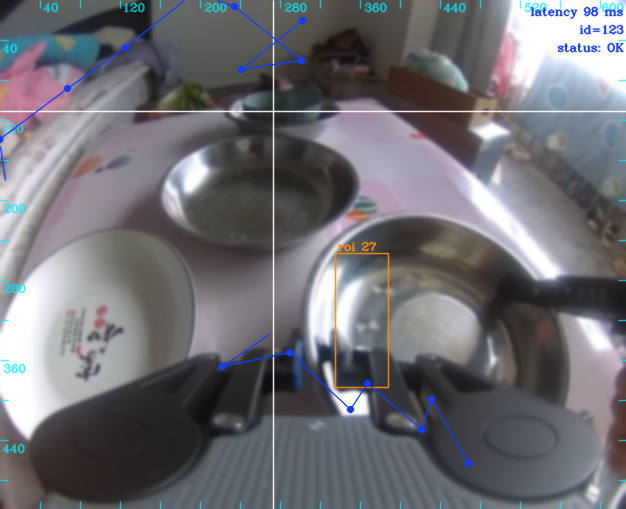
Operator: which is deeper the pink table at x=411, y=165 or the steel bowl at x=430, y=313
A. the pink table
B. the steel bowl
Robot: A.
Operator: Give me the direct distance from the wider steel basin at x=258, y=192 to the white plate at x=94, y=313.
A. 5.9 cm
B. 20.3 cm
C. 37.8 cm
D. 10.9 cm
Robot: B.
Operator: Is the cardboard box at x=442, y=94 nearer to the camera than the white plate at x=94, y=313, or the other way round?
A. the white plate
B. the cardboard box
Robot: A.
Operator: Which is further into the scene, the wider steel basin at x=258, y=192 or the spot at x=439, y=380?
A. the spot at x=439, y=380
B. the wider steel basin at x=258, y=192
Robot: B.
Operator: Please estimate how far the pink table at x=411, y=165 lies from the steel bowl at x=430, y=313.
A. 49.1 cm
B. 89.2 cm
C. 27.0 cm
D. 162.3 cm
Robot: C.
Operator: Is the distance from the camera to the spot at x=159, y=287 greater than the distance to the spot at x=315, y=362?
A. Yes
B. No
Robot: A.
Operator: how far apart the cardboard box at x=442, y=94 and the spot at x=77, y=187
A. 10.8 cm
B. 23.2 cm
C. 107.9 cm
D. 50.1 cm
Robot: C.
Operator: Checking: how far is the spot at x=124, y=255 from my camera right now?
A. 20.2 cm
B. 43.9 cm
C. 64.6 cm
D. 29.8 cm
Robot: A.
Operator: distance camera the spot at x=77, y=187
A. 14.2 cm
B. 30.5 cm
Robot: B.
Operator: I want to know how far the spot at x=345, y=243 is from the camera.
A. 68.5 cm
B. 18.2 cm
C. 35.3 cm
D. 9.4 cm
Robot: B.
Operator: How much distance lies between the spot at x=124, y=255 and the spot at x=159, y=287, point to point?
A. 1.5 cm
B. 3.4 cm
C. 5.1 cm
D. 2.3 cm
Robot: C.
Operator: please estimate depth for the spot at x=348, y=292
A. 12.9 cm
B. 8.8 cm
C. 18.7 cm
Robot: C.
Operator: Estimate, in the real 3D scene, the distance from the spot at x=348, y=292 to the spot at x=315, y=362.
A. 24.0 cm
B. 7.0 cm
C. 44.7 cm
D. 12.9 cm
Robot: B.
